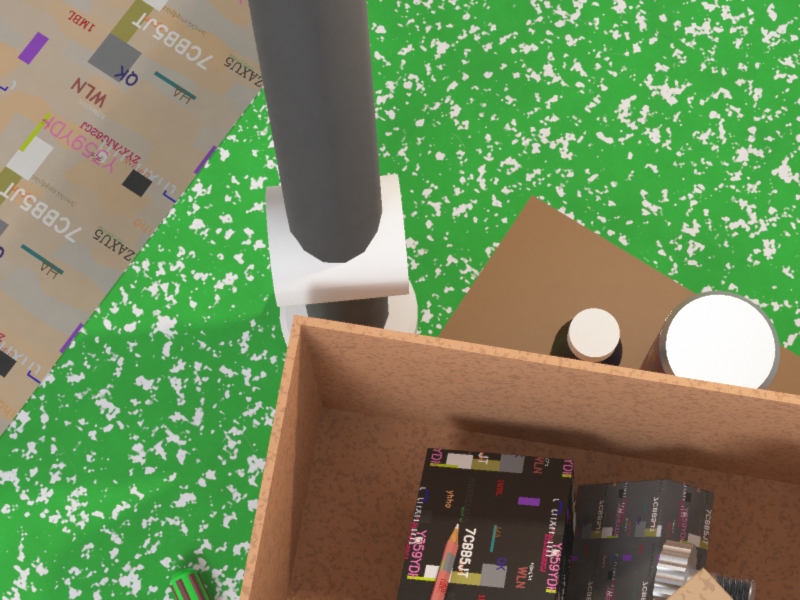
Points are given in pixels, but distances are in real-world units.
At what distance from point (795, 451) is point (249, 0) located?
468mm

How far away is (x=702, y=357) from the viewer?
3.396 feet

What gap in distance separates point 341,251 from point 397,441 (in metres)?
0.23

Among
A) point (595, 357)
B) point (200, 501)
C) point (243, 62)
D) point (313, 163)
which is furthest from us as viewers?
point (243, 62)

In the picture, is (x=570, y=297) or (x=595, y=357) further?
(x=570, y=297)

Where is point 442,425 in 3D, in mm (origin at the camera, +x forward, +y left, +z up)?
(1130, -28, -83)

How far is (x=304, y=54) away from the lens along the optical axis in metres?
0.77

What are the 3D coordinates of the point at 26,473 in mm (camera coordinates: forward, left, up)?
(1133, 249, -116)

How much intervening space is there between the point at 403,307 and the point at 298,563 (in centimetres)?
18.1

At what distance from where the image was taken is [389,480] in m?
1.12

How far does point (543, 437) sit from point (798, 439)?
18.3cm

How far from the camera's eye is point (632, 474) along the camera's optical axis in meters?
1.12

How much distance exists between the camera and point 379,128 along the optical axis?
119.6cm

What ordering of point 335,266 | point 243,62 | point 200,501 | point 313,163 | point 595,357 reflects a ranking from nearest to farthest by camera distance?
point 313,163 → point 335,266 → point 595,357 → point 200,501 → point 243,62

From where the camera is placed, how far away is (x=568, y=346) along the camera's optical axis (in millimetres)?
1029

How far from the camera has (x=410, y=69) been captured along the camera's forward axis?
1.21m

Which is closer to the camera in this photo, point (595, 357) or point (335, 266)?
point (335, 266)

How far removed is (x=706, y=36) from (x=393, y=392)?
0.37 meters

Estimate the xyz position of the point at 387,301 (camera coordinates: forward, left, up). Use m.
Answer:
(1.088, 0.008, -0.001)

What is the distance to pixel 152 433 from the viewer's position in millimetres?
1139

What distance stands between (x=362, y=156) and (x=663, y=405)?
0.790ft

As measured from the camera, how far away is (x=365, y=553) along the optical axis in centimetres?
111.2
